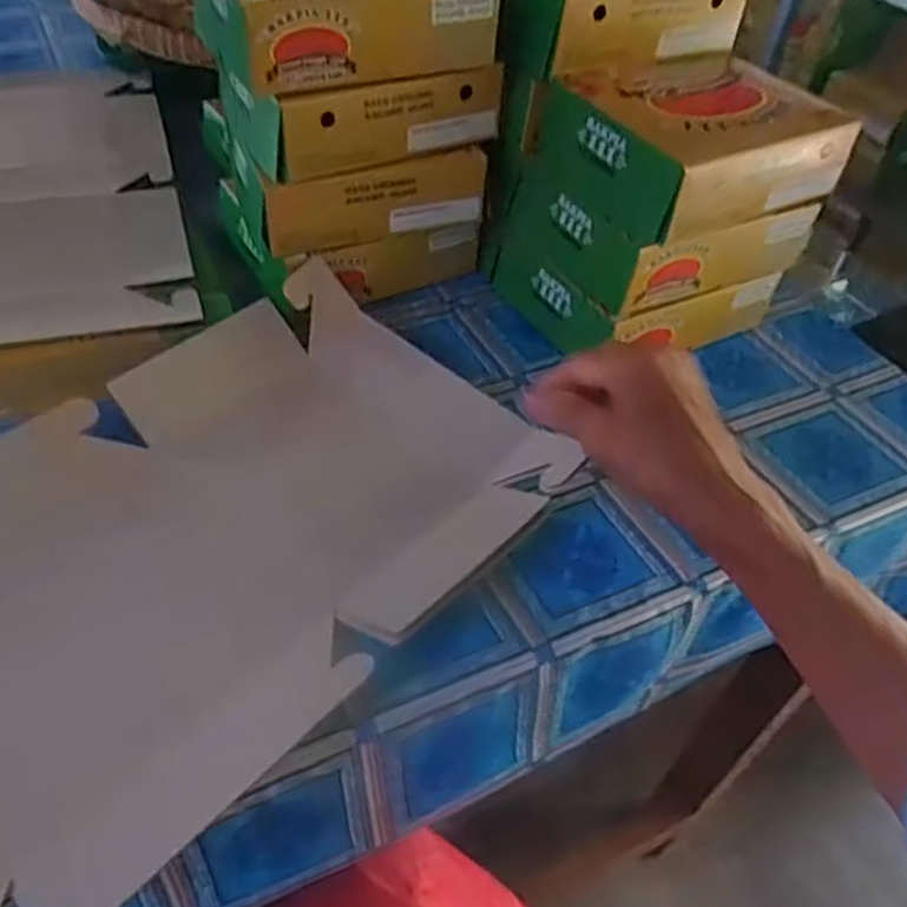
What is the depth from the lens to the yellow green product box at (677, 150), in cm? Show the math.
Opposite edges: (545, 169), (861, 125)
Physical span across the line of sight ~ 20.7 cm
Span in pixels = sqrt((861 - 545)**2 + (169 - 125)**2) = 319 px
Focal length ~ 830 px
Depth = focal length * physical span / span in pixels = 830 * 20.7 / 319 = 53.9 cm
